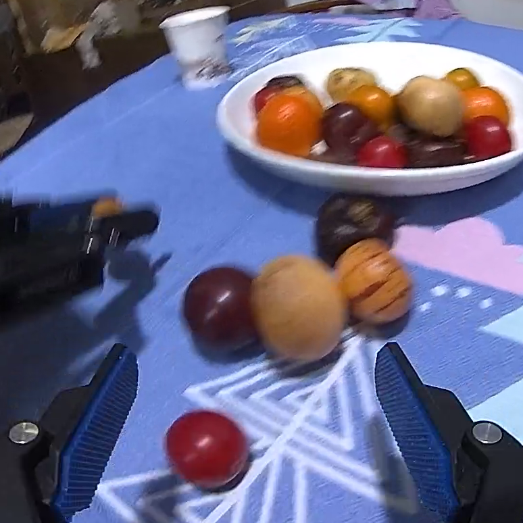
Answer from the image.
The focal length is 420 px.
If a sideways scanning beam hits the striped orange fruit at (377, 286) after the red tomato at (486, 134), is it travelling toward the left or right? Left
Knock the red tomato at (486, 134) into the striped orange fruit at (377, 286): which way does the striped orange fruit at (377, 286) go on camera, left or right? Left
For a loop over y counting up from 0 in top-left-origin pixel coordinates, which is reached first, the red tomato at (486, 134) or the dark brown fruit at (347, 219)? The red tomato
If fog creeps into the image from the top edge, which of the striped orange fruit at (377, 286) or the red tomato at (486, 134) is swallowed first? The red tomato
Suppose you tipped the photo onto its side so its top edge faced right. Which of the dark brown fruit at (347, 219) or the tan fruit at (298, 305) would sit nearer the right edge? The dark brown fruit
